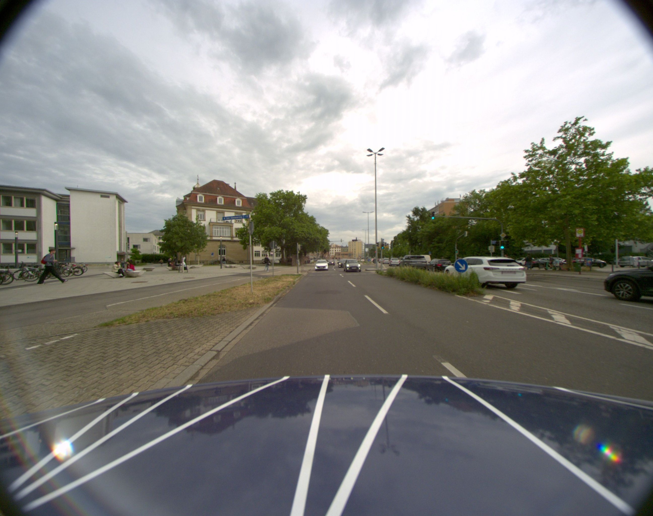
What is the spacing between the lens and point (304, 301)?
355 inches

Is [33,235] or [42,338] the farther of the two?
[33,235]

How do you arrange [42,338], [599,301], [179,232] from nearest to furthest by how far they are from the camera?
[42,338]
[599,301]
[179,232]

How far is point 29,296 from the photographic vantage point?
8.92 meters

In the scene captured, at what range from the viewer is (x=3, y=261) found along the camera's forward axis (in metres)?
30.6

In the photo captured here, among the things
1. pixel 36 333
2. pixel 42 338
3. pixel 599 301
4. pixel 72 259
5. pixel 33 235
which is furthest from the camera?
pixel 72 259

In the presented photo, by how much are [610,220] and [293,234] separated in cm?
4113

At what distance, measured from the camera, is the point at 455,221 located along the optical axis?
52011 millimetres

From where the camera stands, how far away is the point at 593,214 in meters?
18.2

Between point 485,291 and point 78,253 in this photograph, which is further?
point 78,253

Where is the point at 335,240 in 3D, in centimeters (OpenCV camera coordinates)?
(210, -515, 5949)

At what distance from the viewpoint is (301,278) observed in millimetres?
18607

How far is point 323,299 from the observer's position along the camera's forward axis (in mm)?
9342

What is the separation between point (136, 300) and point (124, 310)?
66.5 inches

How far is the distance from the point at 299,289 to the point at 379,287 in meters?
4.35

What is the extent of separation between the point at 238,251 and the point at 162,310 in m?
53.7

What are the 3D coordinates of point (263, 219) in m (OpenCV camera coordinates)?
(-12.54, -7.90, 44.56)

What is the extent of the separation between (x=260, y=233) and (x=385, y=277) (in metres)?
33.0

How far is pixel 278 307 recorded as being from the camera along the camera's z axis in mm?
7994

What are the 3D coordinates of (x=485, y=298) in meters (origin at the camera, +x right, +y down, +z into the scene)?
(5.85, 1.42, 8.48)

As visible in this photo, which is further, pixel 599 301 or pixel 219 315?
pixel 599 301

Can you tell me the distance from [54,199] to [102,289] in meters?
40.6

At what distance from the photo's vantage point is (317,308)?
7.77m
